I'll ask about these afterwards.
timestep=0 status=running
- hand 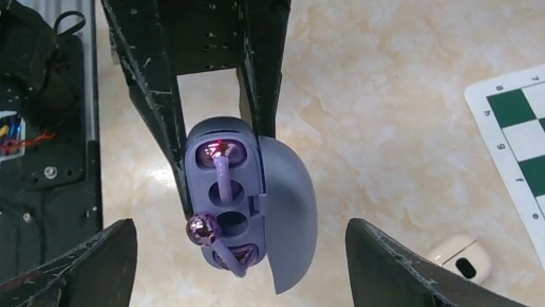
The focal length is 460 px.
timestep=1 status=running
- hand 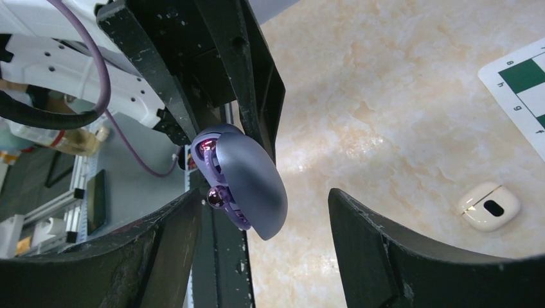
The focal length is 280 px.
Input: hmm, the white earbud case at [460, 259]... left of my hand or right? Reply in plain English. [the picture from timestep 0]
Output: Right, I think.
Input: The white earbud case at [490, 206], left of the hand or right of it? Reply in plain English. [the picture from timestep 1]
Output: I'd say right.
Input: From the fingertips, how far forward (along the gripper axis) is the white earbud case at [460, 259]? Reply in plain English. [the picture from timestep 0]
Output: Close to 111 millimeters.
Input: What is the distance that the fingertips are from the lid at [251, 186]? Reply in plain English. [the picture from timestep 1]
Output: Roughly 22 millimeters.
